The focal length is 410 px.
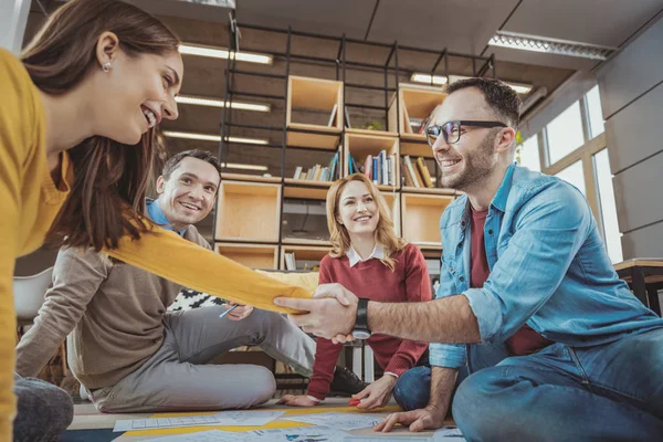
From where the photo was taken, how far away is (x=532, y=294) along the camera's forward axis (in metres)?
0.90

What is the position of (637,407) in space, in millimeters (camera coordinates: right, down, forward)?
(654, 398, 884)

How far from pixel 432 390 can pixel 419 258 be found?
73 cm

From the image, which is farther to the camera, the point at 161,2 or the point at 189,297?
the point at 161,2

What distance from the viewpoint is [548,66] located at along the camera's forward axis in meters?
5.41

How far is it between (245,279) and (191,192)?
103 centimetres

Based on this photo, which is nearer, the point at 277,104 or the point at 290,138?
the point at 290,138

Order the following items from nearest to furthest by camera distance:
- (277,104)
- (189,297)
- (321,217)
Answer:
(189,297)
(277,104)
(321,217)

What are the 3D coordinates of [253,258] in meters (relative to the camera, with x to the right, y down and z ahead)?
(-0.66, 0.31, 3.50)

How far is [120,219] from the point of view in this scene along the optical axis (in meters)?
0.94

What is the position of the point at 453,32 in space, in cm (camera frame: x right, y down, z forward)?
(131, -202, 444)

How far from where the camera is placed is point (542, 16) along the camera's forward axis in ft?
14.0

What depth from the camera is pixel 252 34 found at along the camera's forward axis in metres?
5.14

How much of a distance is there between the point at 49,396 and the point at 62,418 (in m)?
0.08

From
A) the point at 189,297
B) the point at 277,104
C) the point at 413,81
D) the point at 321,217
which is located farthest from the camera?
the point at 321,217

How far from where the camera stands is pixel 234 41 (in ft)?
15.2

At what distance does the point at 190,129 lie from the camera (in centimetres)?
746

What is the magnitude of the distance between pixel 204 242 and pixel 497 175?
4.58ft

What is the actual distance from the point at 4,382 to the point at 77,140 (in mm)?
561

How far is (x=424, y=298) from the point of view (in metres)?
1.81

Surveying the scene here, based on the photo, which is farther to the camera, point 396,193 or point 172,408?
point 396,193

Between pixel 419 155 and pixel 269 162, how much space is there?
198 inches

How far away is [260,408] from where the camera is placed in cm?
170
